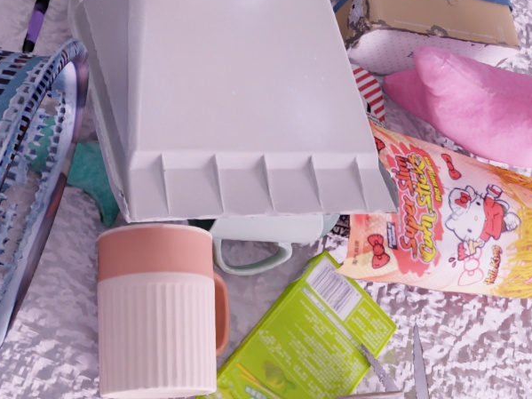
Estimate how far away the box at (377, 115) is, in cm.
70.9
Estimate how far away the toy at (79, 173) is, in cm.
62.2
